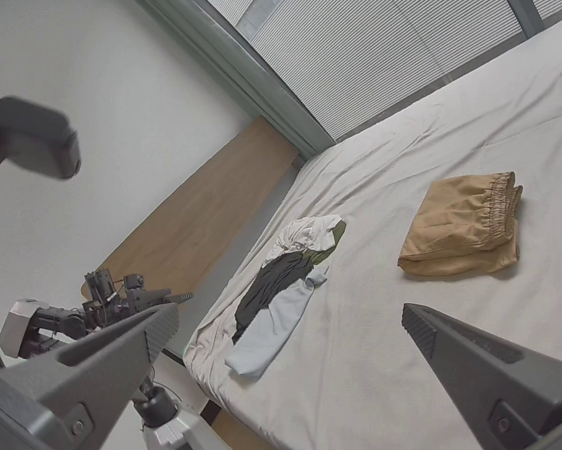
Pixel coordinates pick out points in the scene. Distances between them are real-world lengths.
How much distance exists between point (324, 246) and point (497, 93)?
80.1cm

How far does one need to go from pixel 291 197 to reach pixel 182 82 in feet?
3.416

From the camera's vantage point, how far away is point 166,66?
4.250 feet

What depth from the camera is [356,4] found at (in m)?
0.912

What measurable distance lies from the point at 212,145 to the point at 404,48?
1.246 meters

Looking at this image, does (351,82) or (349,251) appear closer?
(349,251)

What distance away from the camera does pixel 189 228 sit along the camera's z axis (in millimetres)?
1164

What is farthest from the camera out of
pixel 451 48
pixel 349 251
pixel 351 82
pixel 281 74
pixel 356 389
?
pixel 281 74

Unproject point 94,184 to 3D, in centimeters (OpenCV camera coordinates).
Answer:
(-91.1, -16.3, 100.1)

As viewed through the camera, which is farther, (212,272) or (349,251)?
(212,272)

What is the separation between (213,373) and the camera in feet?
2.370

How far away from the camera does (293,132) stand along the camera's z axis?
158.0 centimetres

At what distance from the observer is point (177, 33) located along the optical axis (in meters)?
1.300

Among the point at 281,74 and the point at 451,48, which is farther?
the point at 281,74

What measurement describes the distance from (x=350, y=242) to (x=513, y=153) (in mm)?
504

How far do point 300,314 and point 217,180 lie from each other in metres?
0.908

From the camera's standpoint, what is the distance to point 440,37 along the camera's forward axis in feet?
2.771

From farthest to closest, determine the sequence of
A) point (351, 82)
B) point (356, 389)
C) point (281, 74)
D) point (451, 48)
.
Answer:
point (281, 74), point (351, 82), point (451, 48), point (356, 389)

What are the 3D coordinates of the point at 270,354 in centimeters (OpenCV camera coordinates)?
(-2.7, 33.6, 60.4)

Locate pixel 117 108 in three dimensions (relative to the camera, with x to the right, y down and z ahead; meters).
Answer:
(-0.922, -0.608, 1.098)

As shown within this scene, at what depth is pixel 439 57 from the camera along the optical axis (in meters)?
0.919

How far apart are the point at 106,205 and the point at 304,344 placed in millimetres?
1067

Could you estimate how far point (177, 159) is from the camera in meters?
1.271
